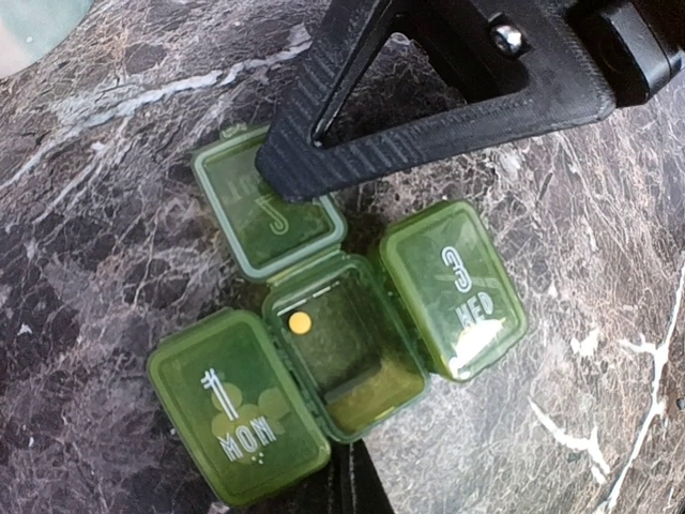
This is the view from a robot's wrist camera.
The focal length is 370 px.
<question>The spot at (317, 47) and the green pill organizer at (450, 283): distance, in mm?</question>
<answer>About 63 millimeters apart.</answer>
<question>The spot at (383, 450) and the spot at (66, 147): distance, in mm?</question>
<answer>About 141 millimeters apart.</answer>
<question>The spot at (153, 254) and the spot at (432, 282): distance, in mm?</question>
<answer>About 76 millimeters apart.</answer>
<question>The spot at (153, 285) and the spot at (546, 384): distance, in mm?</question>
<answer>About 136 millimeters apart.</answer>
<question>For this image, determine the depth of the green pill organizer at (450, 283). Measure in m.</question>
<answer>0.084 meters.</answer>
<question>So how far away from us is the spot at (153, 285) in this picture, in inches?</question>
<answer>Somewhere near 3.8 inches.</answer>
